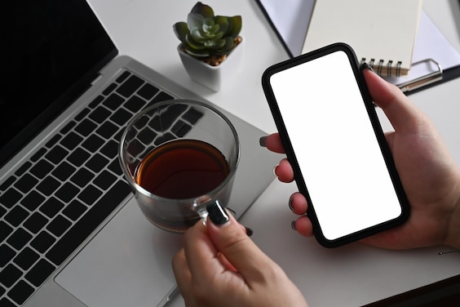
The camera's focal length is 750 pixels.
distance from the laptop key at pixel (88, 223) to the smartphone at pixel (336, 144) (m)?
Estimated: 0.204 m.
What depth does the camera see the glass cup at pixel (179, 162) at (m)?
Maybe 0.588 m.
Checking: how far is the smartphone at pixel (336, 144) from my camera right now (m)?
It's about 0.581 m away.
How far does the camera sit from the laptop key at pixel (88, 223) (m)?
I'd estimate 0.590 m.
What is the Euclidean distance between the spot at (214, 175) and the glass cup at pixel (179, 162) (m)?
About 0.031 m.
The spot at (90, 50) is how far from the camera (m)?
Approximately 0.632 m.
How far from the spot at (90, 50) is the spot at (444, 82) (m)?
I get 0.310 m.
